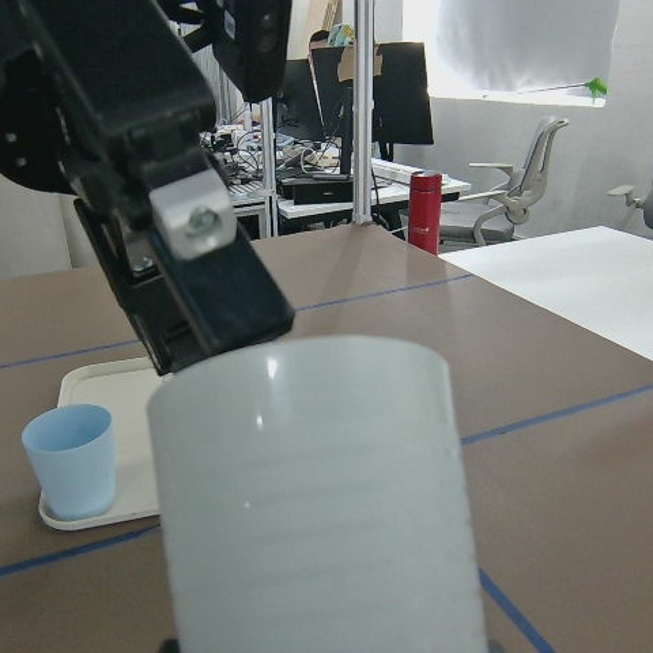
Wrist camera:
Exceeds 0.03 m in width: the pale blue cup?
yes
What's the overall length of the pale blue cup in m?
0.101 m
